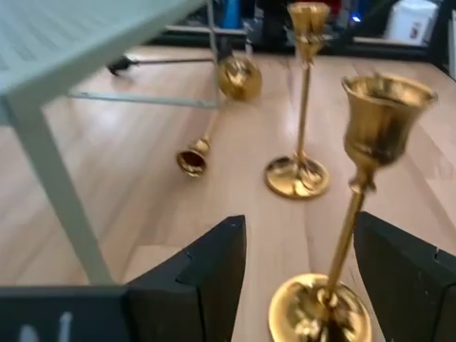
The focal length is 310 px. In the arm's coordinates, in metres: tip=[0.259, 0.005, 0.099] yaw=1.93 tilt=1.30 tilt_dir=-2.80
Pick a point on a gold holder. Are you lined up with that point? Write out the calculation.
Gold holder: at (319, 313)
Spot straight below the gripper: below the image
Offset right in the image ≈ 0.026 m
Offset up in the image ≈ 0.036 m
Image right, in the arm's axes = (cos(yaw), sin(yaw)) = (cos(1.93), sin(1.93)) = (-0.352, 0.936)
Image up, in the arm's axes = (-sin(yaw), cos(yaw)) = (-0.936, -0.352)
Move = offset right × image right + offset up × image up = 0.026 × (-0.352, 0.936) + 0.036 × (-0.936, -0.352) = (-0.043, 0.012) m
Goal = tip + move = (0.259, 0.005) + (-0.043, 0.012) = (0.216, 0.017) m
Distance to move = √((-0.043)² + 0.012²) = 0.045 m
Lined up (within 0.02 m)? 0.045 ≥ 0.02, so no
